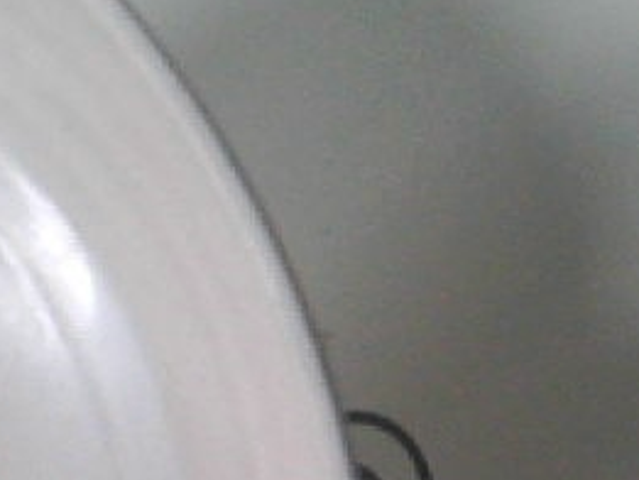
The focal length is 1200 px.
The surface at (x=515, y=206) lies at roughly 22.8 centimetres from the camera.
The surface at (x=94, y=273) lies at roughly 15.7 centimetres from the camera.
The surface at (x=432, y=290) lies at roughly 22.9 centimetres from the camera.
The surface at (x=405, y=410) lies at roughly 22.5 centimetres from the camera.
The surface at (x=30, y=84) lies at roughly 15.4 centimetres from the camera.
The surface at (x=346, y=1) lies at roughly 25.4 centimetres from the camera.
